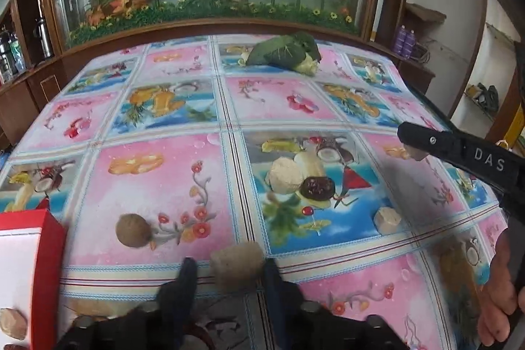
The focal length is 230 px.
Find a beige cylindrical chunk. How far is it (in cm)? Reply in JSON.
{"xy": [235, 267], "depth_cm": 11.2}
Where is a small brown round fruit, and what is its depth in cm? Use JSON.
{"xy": [133, 231], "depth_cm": 13.1}
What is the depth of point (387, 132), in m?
0.23
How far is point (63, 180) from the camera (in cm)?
17.8
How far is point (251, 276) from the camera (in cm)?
11.8
